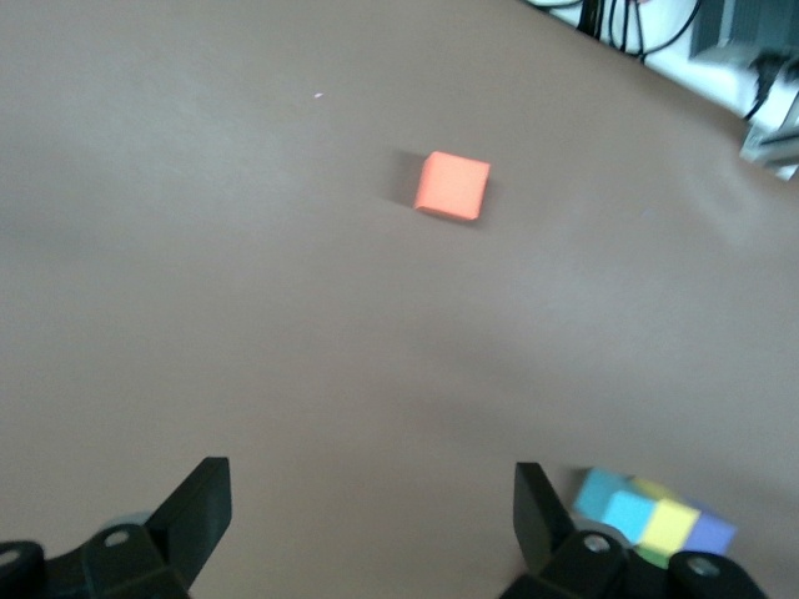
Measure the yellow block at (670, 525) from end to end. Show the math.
True span: about 6.7 cm
Endpoints: (658, 552), (681, 503)
Span in pixels = sqrt((681 - 658)^2 + (552 - 503)^2) = 54 px
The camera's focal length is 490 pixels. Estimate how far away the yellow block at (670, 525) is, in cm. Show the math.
Depth = focal length * true span / span in pixels = 490 * 6.7 / 54 = 60.8 cm
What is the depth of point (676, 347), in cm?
63.9
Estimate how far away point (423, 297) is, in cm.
59.1
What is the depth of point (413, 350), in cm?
59.8
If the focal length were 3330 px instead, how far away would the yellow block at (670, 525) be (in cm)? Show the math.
Depth = focal length * true span / span in pixels = 3330 * 6.7 / 54 = 413.2 cm
